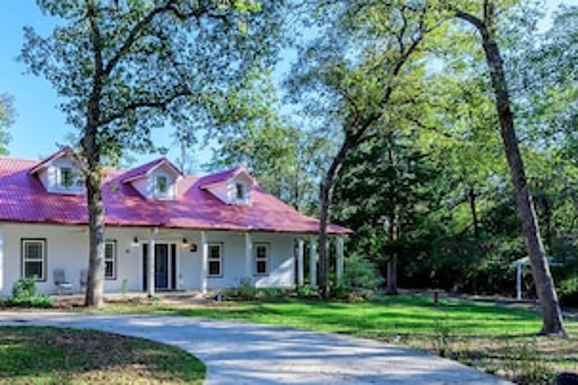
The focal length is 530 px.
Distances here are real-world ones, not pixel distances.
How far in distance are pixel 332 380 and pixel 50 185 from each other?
14997 mm

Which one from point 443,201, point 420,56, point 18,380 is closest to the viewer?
point 18,380

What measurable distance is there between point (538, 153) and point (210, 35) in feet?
37.8

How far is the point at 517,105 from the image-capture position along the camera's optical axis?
14.0m

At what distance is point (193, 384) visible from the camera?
6.09m

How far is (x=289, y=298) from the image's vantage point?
18.6 meters

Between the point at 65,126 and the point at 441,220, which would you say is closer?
the point at 65,126

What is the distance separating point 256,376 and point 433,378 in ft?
7.42

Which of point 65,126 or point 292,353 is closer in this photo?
point 292,353

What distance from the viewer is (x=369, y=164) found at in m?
28.5

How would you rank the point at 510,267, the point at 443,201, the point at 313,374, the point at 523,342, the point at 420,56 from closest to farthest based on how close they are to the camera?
the point at 313,374
the point at 523,342
the point at 420,56
the point at 510,267
the point at 443,201

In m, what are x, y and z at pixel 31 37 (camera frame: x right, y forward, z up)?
(-7.08, 14.12, 4.23)

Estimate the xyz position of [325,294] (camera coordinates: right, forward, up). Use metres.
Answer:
(1.17, 18.61, -3.64)

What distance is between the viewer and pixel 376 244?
93.7 feet

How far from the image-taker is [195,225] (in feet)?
62.7

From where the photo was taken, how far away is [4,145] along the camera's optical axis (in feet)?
109

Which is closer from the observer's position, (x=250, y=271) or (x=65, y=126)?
(x=65, y=126)

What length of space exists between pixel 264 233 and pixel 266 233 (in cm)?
8

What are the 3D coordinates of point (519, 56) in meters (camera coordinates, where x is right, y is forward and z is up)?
(4.84, 13.00, 2.83)

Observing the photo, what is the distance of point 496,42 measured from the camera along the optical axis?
42.6 feet

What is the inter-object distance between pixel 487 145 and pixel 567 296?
8826 mm

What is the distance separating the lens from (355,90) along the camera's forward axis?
1862 centimetres

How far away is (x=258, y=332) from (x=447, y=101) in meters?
11.5
